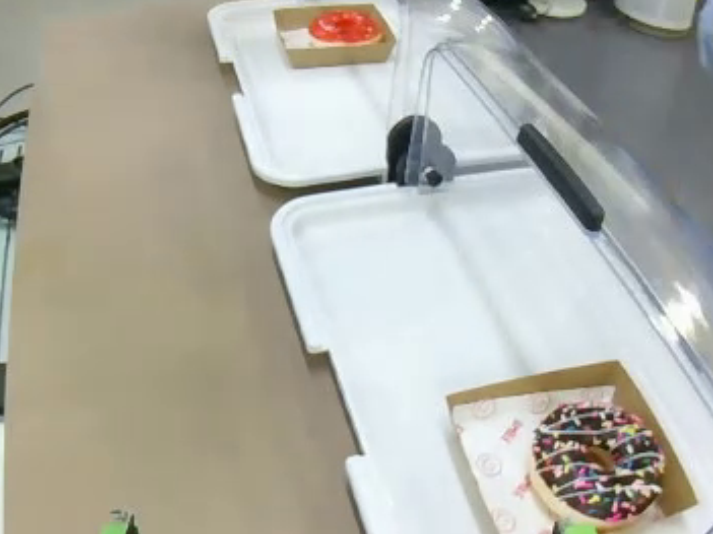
Between the point at (185, 153) and the chocolate sprinkled donut located at (596, 459), the object deeper in the scene is the point at (185, 153).
From the camera's viewpoint, the closer of the point at (569, 82) and the point at (202, 252) is the point at (202, 252).
Comparing the point at (480, 530) with the point at (37, 9), the object at greater depth is the point at (37, 9).
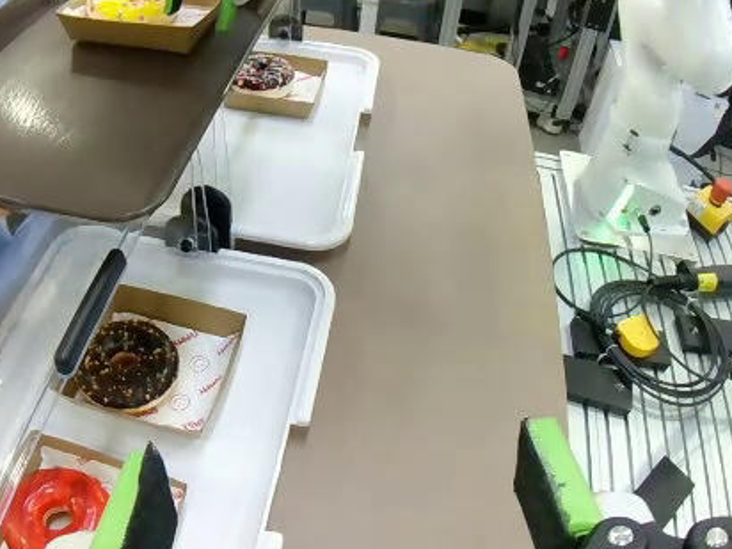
Between the tray located at (22, 116) and the point at (466, 340), the object deeper in the scene is the point at (466, 340).
From the camera's viewpoint, the closer of the point at (226, 6) and the point at (29, 416) is the point at (29, 416).
Comparing the point at (116, 318) with the point at (601, 116), the object at greater depth is the point at (601, 116).
